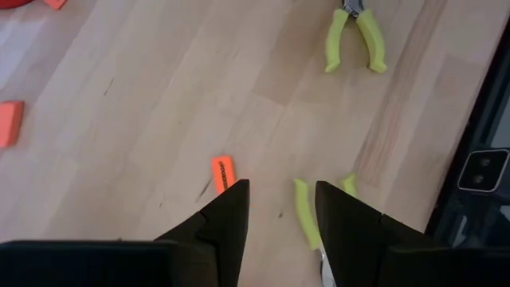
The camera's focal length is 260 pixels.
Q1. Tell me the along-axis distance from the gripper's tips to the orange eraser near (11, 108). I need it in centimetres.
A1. 20.3 centimetres

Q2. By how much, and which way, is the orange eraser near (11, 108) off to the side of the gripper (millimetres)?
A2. 303 millimetres to the left

